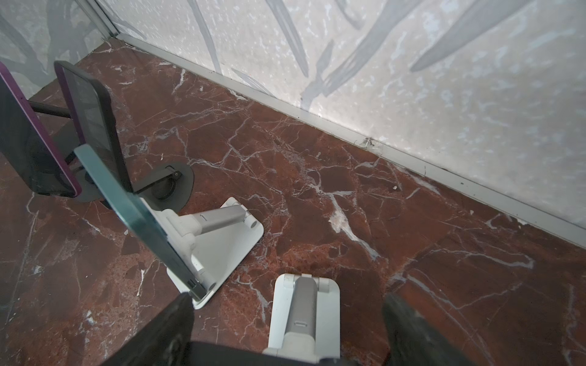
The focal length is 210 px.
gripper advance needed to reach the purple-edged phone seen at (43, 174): 166 millimetres
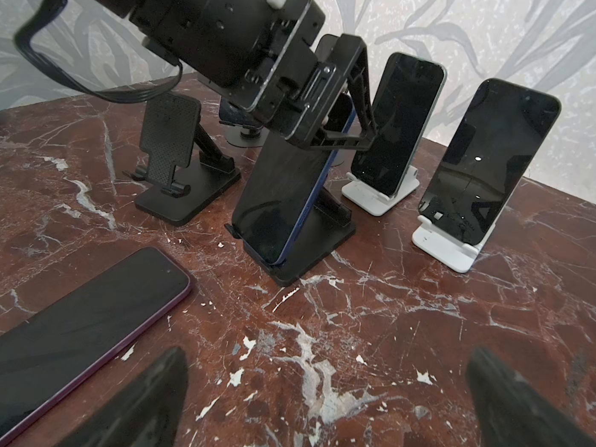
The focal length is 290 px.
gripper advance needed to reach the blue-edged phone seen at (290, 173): 166 millimetres
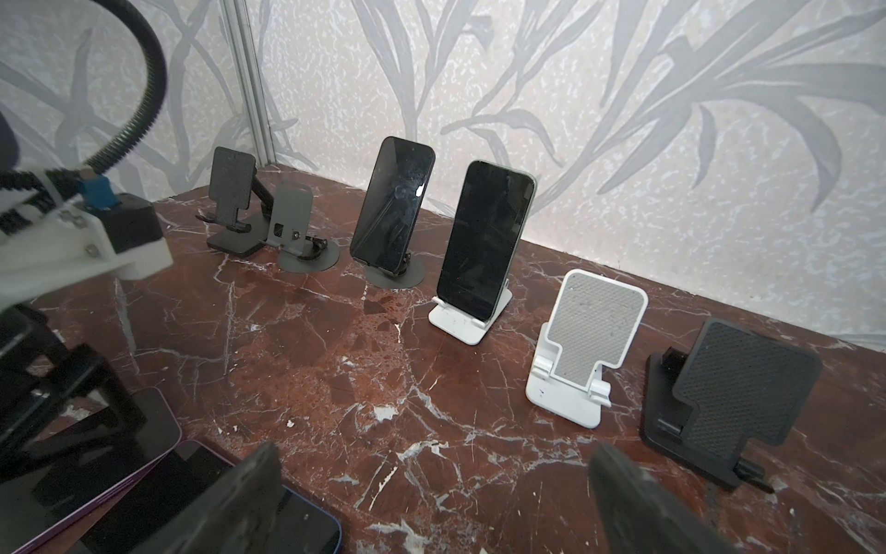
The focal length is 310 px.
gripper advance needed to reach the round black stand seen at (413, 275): 326 millimetres
